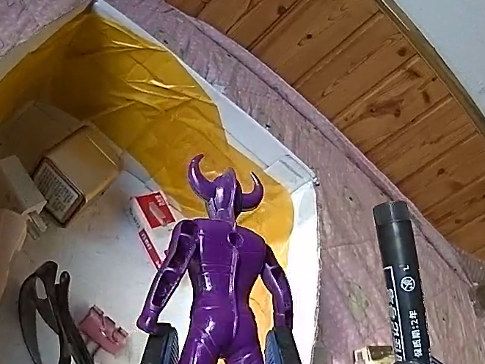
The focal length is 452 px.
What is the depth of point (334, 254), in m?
0.561
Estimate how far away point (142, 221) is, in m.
0.363
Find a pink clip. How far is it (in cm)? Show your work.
Location: (104, 328)
Edges: (83, 315), (124, 350)
Span in pixels = √((124 − 83)² + (350 − 315)²) = 54 px
Actual span ≈ 3.7 cm
Depth = focal length × actual span ÷ span in pixels = 452 × 3.7 ÷ 54 = 31.0 cm
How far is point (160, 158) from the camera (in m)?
0.379
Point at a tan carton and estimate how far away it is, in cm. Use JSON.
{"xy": [74, 178], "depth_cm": 29.6}
